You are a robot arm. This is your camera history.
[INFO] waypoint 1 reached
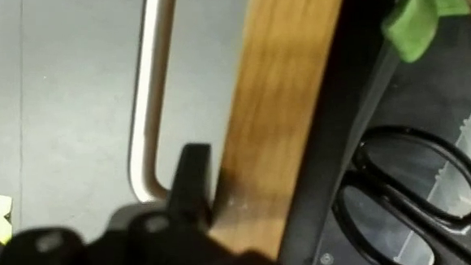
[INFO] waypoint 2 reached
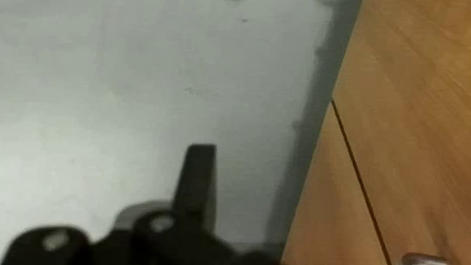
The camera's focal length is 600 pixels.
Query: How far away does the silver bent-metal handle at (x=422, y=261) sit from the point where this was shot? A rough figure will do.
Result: Close to 38 cm.
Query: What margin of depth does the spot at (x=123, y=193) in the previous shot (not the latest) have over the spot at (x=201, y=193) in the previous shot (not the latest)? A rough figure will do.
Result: Just about 111 cm.
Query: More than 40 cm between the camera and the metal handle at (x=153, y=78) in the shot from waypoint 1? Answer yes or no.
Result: no
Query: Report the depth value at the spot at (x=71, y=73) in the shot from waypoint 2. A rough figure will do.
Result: Its depth is about 97 cm.
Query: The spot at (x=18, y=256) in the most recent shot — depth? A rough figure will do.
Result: Roughly 11 cm from the viewpoint.
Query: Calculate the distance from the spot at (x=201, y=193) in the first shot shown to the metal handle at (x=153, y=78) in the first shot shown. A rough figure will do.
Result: They're about 6 cm apart.
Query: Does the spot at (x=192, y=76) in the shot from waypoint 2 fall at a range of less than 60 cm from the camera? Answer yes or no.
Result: no
